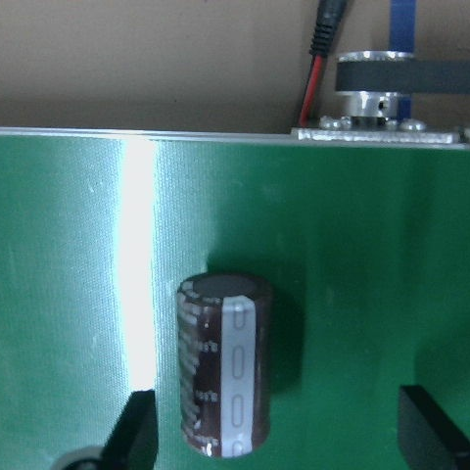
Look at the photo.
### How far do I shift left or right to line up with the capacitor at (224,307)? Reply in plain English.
The lateral offset of the capacitor at (224,307) from the gripper fingertips is 17 mm to the left.

